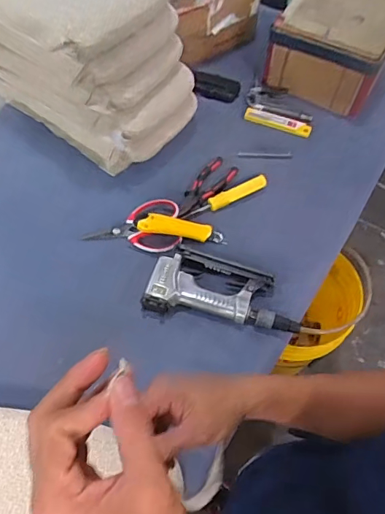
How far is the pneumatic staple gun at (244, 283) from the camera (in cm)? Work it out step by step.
Edges: (141, 302), (300, 324)
Real size ≈ 26.9 cm
Apparent size = sqrt((300 - 141)^2 + (324 - 302)^2) = 161 px
Focal length ≈ 450 px
Distance = focal length * real size / apparent size = 450 * 26.9 / 161 = 75.2 cm
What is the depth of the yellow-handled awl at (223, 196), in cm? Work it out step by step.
Edges: (183, 218), (267, 179)
Real size ≈ 16.8 cm
Apparent size = sqrt((267 - 183)^2 + (218 - 179)^2) = 93 px
Distance = focal length * real size / apparent size = 450 * 16.8 / 93 = 81.3 cm
